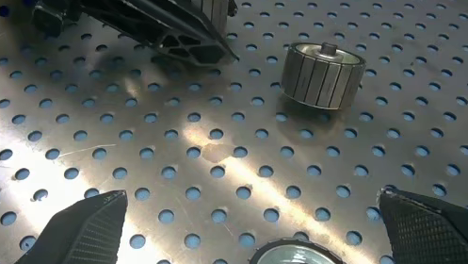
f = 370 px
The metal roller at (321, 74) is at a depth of 17 cm.
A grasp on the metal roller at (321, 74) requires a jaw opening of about 4 cm.
